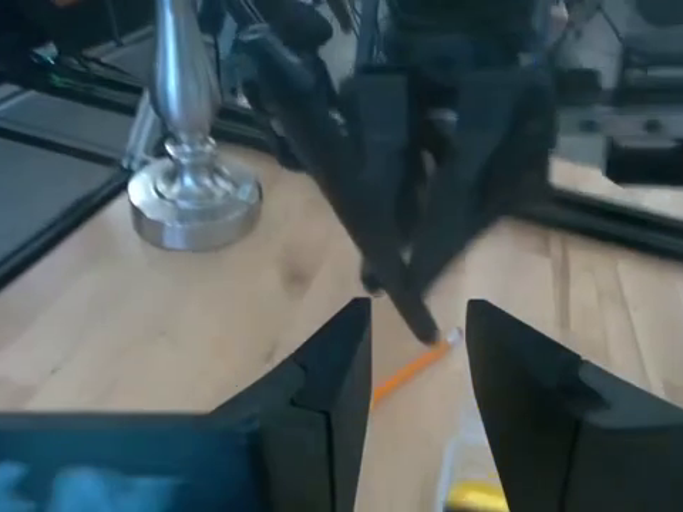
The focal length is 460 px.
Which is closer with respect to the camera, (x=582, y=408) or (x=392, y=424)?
(x=582, y=408)

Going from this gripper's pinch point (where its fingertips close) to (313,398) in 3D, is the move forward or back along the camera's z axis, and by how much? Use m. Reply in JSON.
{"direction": "back", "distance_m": 0.043}

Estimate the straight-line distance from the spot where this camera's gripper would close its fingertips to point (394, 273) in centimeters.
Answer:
3.7

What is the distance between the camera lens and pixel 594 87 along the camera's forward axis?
155 millimetres

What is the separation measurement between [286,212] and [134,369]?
239 millimetres

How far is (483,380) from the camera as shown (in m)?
0.091

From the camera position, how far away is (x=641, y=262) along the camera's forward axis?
0.537m

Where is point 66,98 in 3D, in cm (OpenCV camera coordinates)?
(-38.7, -22.2, 67.6)

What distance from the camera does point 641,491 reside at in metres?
0.045

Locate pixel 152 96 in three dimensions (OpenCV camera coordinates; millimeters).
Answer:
(-162, -138, 410)

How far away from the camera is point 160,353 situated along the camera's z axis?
1.222ft

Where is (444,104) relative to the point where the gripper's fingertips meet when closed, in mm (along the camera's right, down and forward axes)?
(19, -74, 59)

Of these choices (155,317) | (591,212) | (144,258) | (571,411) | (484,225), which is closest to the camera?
(571,411)

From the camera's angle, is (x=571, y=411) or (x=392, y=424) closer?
(x=571, y=411)

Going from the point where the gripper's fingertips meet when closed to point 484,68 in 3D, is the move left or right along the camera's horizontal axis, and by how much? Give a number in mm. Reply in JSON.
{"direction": "right", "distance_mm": 33}

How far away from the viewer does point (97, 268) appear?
435 millimetres

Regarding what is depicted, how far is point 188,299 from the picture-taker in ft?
1.372

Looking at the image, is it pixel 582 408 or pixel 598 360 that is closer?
pixel 582 408

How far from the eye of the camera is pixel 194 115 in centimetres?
41.8

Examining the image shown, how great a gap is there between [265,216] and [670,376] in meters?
0.437

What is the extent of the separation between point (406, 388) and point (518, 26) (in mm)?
279

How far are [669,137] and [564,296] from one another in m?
0.352

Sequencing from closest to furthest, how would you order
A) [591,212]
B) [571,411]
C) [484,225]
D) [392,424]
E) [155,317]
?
[571,411], [484,225], [392,424], [155,317], [591,212]

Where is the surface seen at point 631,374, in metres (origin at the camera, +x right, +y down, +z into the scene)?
(0.266, 0.109, 0.403)

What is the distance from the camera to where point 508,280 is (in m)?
0.483

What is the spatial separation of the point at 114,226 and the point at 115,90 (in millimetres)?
306

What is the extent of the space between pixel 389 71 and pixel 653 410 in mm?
145
